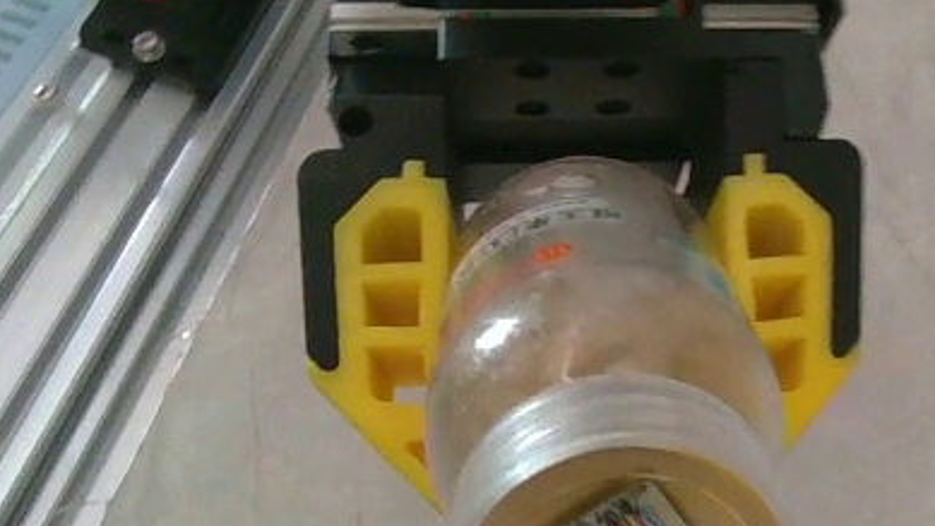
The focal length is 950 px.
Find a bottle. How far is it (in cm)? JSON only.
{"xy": [604, 409], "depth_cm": 9.9}
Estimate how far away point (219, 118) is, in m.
0.449
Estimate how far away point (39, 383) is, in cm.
37.2
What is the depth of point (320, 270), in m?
0.163
